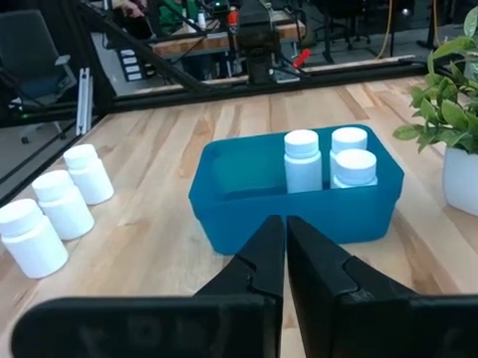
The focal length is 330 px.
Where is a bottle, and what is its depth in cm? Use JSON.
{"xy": [303, 155], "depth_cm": 34.5}
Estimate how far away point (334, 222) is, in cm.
29.1
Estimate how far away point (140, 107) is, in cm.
75.4
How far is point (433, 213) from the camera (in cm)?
32.9
